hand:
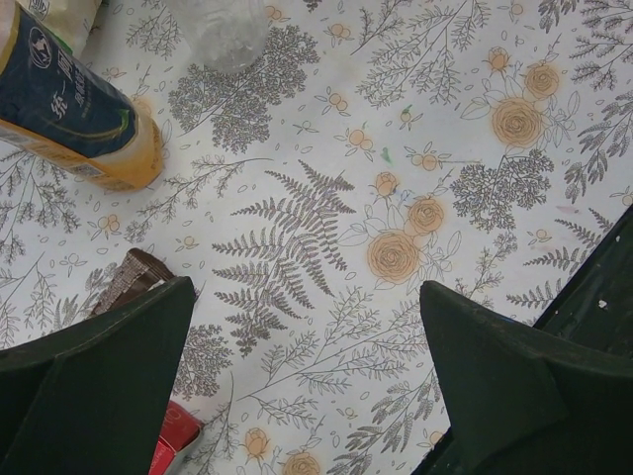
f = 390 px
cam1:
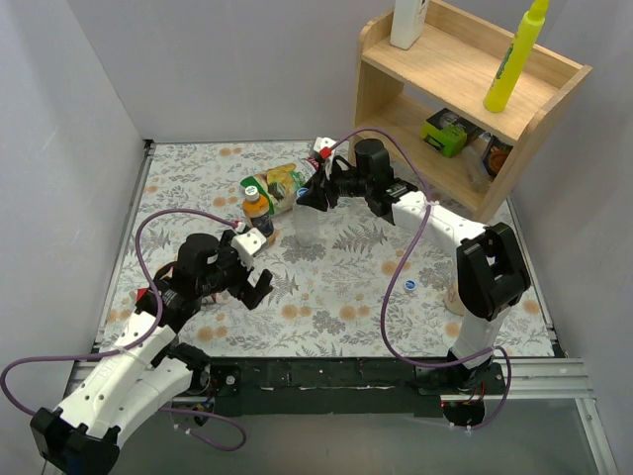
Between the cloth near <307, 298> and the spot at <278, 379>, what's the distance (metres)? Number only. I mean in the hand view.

0.065

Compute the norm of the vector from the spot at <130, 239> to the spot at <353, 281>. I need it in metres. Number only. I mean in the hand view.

0.179

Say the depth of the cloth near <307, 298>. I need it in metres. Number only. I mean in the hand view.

0.298

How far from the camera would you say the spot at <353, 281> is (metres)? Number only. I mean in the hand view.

0.298

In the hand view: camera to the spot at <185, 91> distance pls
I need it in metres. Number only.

0.318

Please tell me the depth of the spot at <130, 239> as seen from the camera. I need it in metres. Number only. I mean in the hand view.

0.307

